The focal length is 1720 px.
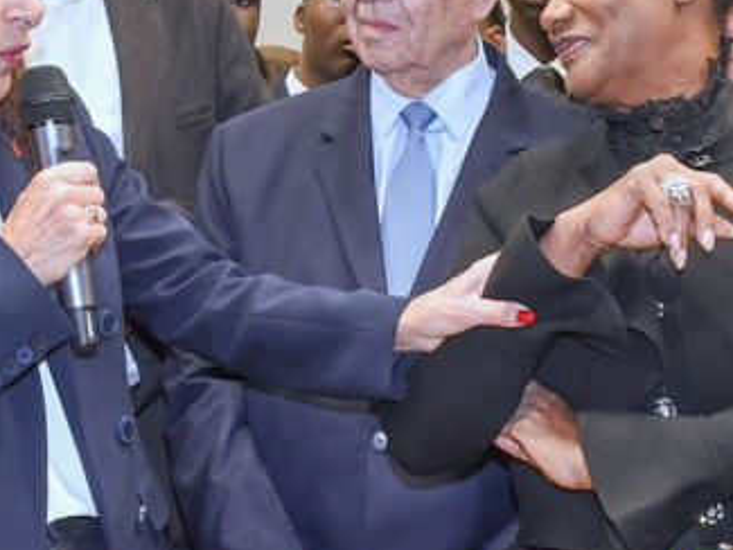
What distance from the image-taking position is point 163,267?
2.35 m

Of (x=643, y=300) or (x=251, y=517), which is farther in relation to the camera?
(x=251, y=517)

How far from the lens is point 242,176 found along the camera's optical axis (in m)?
2.77

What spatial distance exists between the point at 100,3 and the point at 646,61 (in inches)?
53.9

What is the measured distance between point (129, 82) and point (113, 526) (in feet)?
4.13

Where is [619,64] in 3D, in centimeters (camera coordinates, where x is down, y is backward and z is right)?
(-28, -223, 33)

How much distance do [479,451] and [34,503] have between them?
0.54 metres

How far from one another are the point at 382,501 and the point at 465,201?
19.2 inches

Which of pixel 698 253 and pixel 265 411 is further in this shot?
pixel 265 411

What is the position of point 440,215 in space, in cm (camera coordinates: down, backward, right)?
(-9, -267, 12)

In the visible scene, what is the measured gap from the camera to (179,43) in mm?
3233

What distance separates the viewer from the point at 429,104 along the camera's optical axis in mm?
2782

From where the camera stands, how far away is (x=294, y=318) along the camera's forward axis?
2289 millimetres

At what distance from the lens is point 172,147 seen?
3.14 metres

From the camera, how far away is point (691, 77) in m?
2.23

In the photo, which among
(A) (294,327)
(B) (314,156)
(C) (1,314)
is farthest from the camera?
(B) (314,156)

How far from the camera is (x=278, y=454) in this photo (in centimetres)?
262

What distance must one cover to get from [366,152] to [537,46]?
1.44m

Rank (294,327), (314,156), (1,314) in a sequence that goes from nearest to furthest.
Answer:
1. (1,314)
2. (294,327)
3. (314,156)

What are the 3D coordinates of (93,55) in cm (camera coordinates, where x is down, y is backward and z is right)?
(-41, -319, -51)

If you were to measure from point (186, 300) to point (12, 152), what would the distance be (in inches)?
12.5

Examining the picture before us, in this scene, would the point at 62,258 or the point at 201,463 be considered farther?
the point at 201,463

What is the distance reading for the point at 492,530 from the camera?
8.32ft
